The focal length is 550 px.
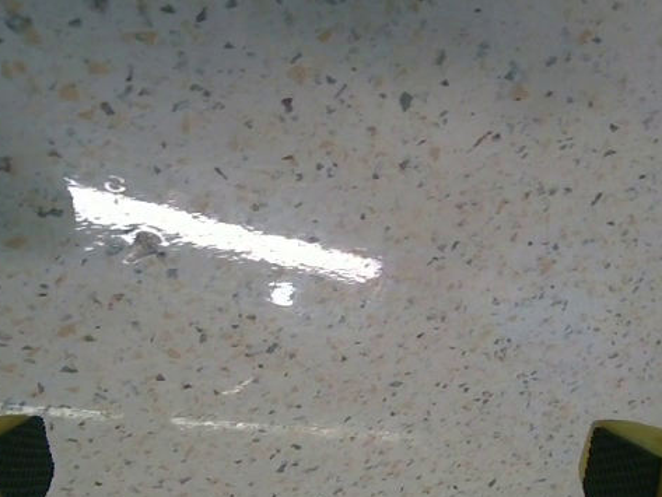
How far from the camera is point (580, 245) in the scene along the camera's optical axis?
0.17 m

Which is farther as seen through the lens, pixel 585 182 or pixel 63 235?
pixel 585 182

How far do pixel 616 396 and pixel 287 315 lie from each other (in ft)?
0.51

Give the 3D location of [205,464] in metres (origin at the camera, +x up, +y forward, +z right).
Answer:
(-0.067, 0.168, -0.039)

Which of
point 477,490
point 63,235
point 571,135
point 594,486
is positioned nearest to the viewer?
point 594,486

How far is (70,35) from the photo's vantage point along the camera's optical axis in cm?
9.6

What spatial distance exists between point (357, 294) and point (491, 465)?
4.66 inches

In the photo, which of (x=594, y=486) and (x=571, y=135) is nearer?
(x=594, y=486)

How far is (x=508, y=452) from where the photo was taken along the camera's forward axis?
0.727ft

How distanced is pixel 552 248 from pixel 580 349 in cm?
5.4

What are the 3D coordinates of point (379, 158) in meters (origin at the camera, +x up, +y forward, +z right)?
(0.021, 0.130, 0.012)

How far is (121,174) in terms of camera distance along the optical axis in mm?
112

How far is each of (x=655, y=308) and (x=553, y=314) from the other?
0.05m

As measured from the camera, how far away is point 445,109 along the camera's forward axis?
129 mm

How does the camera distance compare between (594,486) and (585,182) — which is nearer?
(594,486)

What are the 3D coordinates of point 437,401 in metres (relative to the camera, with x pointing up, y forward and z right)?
(-0.052, 0.188, 0.036)

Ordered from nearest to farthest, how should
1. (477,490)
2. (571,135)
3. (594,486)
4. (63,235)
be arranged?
(594,486) < (63,235) < (571,135) < (477,490)

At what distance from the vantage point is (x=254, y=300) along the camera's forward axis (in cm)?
14.1

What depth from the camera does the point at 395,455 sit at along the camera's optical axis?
19.8 cm

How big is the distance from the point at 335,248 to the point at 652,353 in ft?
0.49

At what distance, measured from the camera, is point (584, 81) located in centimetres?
13.7

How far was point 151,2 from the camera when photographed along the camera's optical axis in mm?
97

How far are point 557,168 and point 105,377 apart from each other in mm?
132
